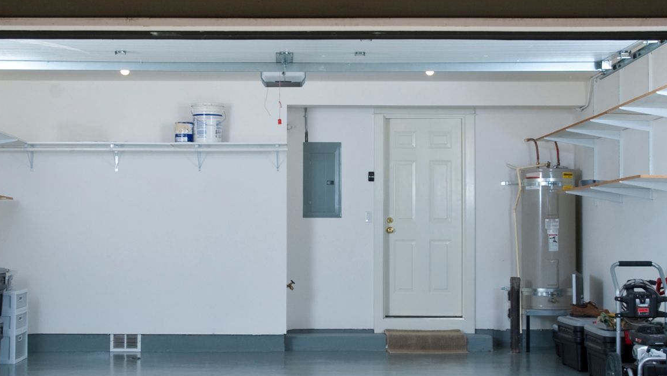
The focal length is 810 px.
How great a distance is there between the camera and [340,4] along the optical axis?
141 inches

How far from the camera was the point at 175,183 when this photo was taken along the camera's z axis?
26.0 ft

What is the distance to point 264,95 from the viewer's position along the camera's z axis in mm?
8042

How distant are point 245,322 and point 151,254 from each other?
1.14m

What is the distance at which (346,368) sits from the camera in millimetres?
6896

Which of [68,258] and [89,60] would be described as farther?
[68,258]

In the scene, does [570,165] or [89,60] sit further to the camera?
[570,165]

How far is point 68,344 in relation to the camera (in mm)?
7695

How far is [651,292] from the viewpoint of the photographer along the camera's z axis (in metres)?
5.72

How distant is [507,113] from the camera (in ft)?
28.1

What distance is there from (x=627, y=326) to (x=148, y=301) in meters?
4.32

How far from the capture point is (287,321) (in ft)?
27.0

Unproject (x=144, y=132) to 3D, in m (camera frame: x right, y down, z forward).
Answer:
(-1.88, -0.55, 7.97)

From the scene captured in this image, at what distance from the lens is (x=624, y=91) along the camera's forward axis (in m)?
7.18

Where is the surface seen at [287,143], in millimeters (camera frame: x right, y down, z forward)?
(-467, -447, 8177)

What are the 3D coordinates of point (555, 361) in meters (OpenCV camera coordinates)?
(1.99, 1.56, 7.39)

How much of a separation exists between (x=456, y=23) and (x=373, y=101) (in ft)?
15.1

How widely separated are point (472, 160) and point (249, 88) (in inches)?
95.0

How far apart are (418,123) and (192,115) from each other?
236cm

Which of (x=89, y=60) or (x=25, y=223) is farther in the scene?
(x=25, y=223)

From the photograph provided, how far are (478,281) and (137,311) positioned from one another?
11.4 feet
